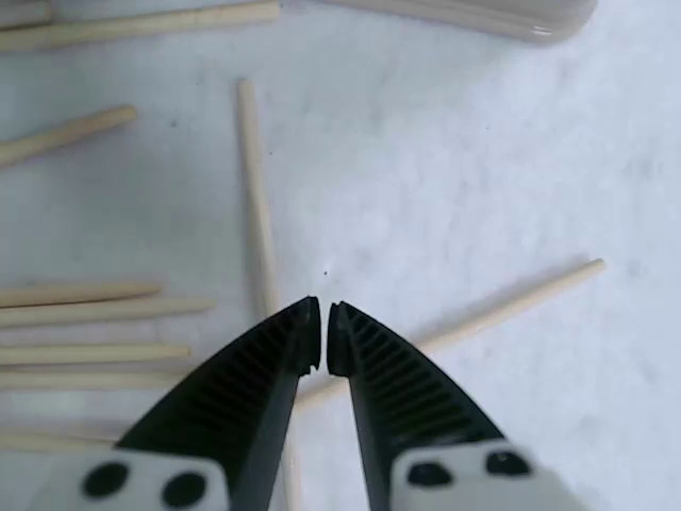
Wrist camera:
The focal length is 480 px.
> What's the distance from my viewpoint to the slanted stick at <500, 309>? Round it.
The depth is 16 cm.
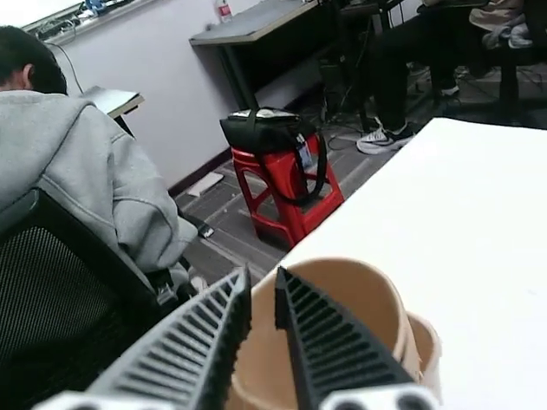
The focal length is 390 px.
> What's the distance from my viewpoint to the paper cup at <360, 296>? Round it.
The depth is 18 cm.
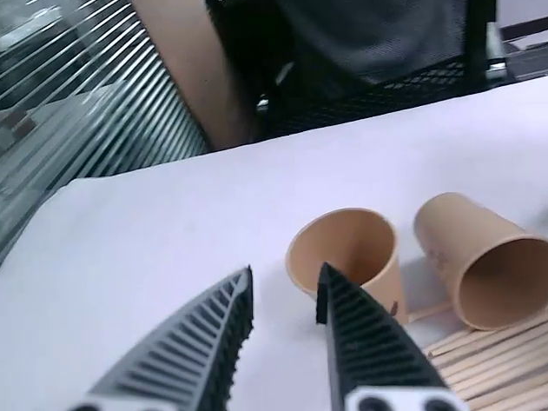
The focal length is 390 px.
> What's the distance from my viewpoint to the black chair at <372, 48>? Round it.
The depth is 73 cm.
